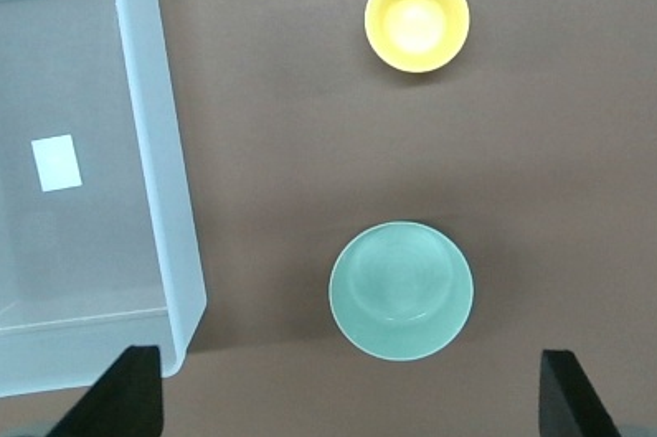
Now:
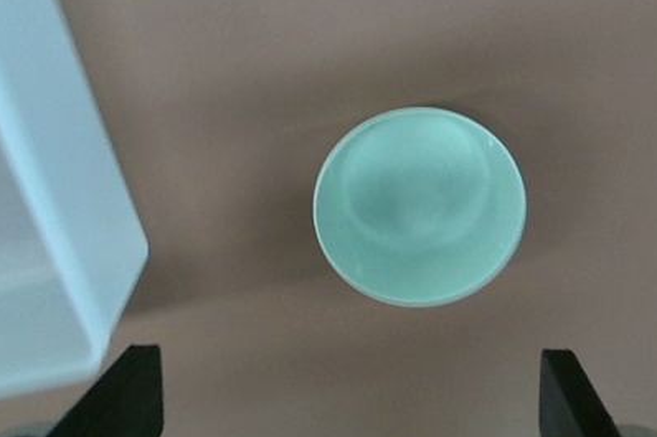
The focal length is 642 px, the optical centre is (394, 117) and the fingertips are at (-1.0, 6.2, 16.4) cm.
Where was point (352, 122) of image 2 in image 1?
[361, 227]
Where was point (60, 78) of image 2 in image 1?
[176, 177]
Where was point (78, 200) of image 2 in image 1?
[179, 260]
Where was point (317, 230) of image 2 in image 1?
[330, 301]
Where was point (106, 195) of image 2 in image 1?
[190, 261]
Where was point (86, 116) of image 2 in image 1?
[185, 205]
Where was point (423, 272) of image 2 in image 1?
[400, 339]
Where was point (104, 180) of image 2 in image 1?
[190, 250]
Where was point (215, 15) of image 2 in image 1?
[279, 146]
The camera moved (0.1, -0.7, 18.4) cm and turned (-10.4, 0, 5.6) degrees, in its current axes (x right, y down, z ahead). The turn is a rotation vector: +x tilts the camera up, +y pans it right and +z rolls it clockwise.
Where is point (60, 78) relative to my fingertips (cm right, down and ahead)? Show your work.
In image 1: (176, 177)
Lens distortion: small
Corrected for the turn = (176, 177) rotated by (10.4, 0, -5.6) degrees = (178, 81)
Parallax in x = 178 - 60 = 118 px
Pixels from centre = 178 - 394 = -216 px
Depth = (focal length * move right - pixels from centre * move ahead) / parallax = (642 * 0.1 - (-216) * 18.4) / 118 = (64.2 - (-3974.4)) / 118 = 4038.6 / 118 = 34.2 cm
Right of the camera ~ -18.0 cm
Down from the camera ~ -2.1 cm
Offset = (right, down, depth) - fingertips = (-18.0, -2.1, 34.2) - (-1.0, 6.2, 16.4) = (-17.0, -8.3, 17.8) cm
Would closing now pinch that exact spot? no
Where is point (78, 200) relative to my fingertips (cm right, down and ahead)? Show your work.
In image 1: (179, 260)
Lens distortion: small
Corrected for the turn = (179, 260) rotated by (10.4, 0, -5.6) degrees = (194, 161)
Parallax in x = 194 - 78 = 116 px
Pixels from centre = 194 - 394 = -200 px
Depth = (focal length * move right - pixels from centre * move ahead) / parallax = (642 * 0.1 - (-200) * 18.4) / 116 = (64.2 - (-3680)) / 116 = 3744.2 / 116 = 32.3 cm
Right of the camera ~ -16.0 cm
Down from the camera ~ 4.2 cm
Offset = (right, down, depth) - fingertips = (-16.0, 4.2, 32.3) - (-1.0, 6.2, 16.4) = (-15.0, -2.0, 15.9) cm
Would closing now pinch that exact spot? no
